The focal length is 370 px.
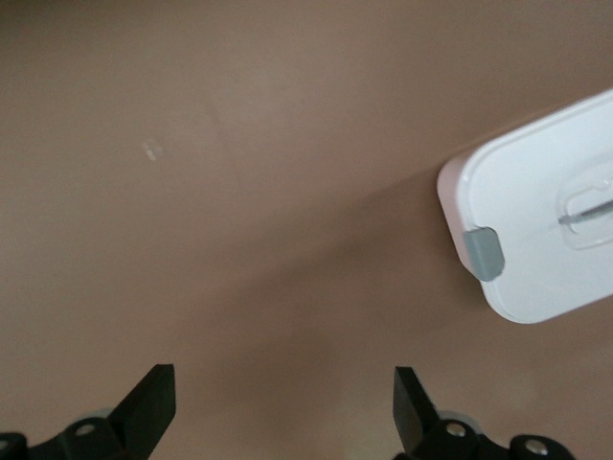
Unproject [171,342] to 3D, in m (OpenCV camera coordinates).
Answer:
(-0.220, 0.173, 0.591)

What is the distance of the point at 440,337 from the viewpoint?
24.40 inches

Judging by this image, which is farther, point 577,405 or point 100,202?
point 577,405

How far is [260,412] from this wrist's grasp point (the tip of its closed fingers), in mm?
530

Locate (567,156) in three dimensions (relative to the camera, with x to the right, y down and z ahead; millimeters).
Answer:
(295, -89, 421)

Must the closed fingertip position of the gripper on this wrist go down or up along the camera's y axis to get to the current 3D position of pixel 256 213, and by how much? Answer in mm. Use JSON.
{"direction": "up", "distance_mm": 93}

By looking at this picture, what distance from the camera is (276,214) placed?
1.822 feet

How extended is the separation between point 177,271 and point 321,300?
0.226 metres

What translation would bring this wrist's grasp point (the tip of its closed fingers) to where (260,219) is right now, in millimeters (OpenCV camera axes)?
(-63, -84, 391)

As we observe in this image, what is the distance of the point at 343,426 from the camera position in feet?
2.127

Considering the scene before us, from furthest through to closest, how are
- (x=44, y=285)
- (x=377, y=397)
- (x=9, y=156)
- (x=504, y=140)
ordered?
(x=377, y=397) → (x=44, y=285) → (x=9, y=156) → (x=504, y=140)

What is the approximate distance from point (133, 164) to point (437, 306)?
0.514 meters

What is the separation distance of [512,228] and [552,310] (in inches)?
5.00

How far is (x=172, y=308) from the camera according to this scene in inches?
22.75

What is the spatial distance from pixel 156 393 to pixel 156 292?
0.475 m

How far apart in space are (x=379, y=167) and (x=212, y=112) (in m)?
0.252

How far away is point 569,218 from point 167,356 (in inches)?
23.67

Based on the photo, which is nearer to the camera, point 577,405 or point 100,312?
point 100,312

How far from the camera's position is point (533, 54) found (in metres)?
0.527

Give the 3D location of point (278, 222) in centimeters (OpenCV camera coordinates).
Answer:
(-4.7, -1.7, 55.8)

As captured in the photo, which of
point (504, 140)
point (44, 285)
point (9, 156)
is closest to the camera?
point (504, 140)

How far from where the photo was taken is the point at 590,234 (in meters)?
0.446

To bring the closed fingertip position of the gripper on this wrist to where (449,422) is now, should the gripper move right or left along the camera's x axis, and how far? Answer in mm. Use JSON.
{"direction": "right", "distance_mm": 51}

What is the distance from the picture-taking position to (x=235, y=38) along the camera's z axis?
1.631ft

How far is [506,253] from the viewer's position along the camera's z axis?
44.3cm

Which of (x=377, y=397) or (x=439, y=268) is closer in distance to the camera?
(x=439, y=268)

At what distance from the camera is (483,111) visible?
540mm
